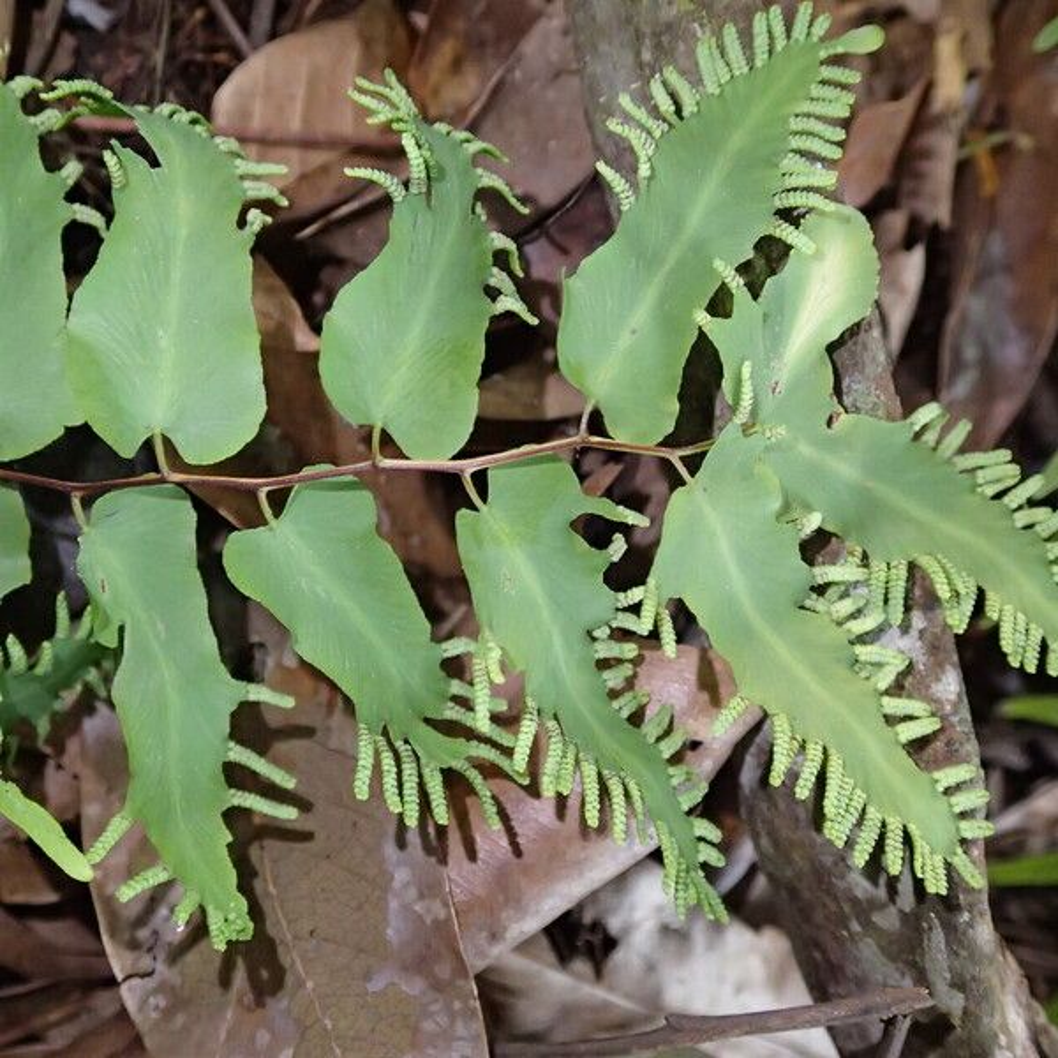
What would the fertile fern leaflet at pixel (170, 700) measure tip to tip?
a: 0.035 m
b: 0.018 m
a
What would the fallen branch at pixel (734, 1027) measure tip to tip?
a: 0.037 m
b: 0.019 m
a
Give me the width of the fertile fern leaflet at pixel (170, 700), please.
0.013 m
